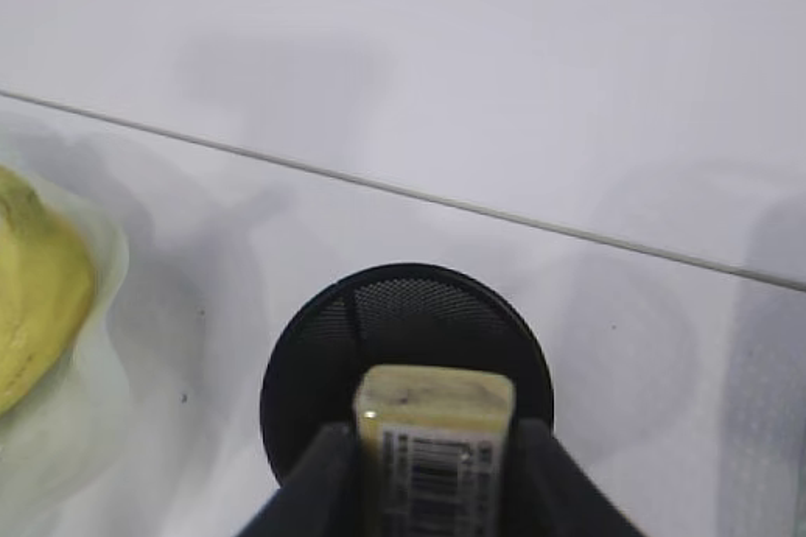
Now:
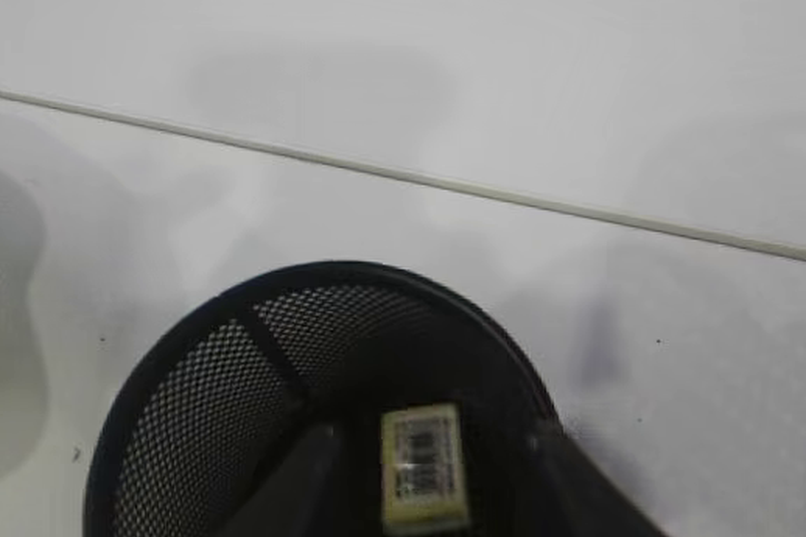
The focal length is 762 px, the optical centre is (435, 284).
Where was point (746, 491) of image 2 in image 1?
[671, 435]
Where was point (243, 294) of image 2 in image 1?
[350, 282]
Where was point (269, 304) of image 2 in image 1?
[363, 289]
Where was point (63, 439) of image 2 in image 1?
[173, 385]
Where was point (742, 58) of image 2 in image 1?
[686, 116]
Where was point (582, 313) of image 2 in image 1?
[559, 305]
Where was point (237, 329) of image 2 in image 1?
[340, 304]
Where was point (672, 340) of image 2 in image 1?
[624, 326]
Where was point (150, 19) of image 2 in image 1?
[229, 64]
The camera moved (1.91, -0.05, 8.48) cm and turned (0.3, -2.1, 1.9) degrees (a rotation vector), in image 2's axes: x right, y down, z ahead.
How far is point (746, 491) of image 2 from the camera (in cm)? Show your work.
Same point in image 1: (671, 435)
Lens distortion: small
With the camera's turn undone = (671, 435) rotated by (-0.3, 2.1, -1.9) degrees = (707, 433)
Disparity in y = 433 - 491 = -58 px
Pixels from centre = 433 - 284 = 149 px
Depth = (focal length × move down - pixels from centre × move ahead) / disparity = (762 × (-0.05) - 149 × 8.48) / (-58) = (-38.1 - 1263.52) / (-58) = -1301.62 / (-58) = 22.4 cm
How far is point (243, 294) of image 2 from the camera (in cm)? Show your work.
Same point in image 1: (350, 282)
Lens distortion: small
With the camera's turn undone = (350, 282) rotated by (-0.3, 2.1, -1.9) degrees = (378, 288)
Disparity in x = 378 - 243 = 135 px
Pixels from centre = 378 - 435 = -57 px
Depth = (focal length × move right - pixels from centre × move ahead) / disparity = (762 × 1.91 - (-57) × 8.48) / 135 = (1455.42 - (-483.36)) / 135 = 1938.78 / 135 = 14.4 cm
